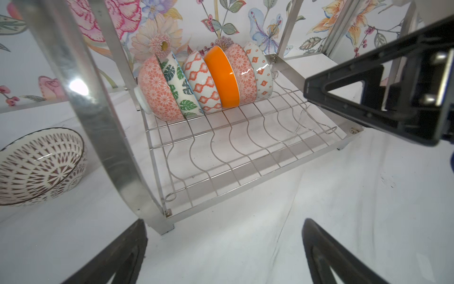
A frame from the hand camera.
Query: Exercise: find the lateral displacement from the fingertips to the dish rack at (201, 170).
Result: About 0.042 metres left, I think.
Query: Would the hand remain short of the brown-and-white patterned bowl at (43, 161) following a 0.078 metres forward move along its axis? Reply YES or NO.
Result: YES
Query: Along the approach axis only, how far from the fingertips to the dish rack at (201, 170)?
Result: Roughly 0.179 metres.
Query: Work out how far left or right the brown-and-white patterned bowl at (43, 161) is from the claw.
Result: Probably 0.297 metres left.
